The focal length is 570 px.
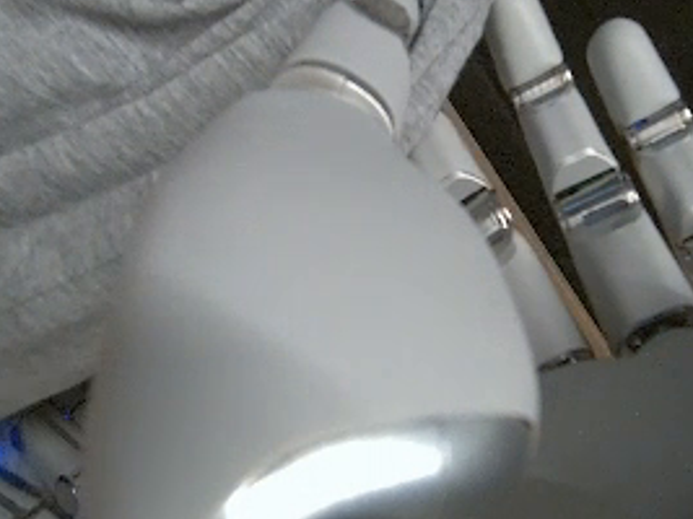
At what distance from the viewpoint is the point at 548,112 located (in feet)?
0.416

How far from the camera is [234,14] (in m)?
0.129

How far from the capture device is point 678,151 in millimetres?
112

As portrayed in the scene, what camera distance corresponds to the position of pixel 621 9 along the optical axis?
1.516 ft

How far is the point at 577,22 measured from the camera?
1.575ft
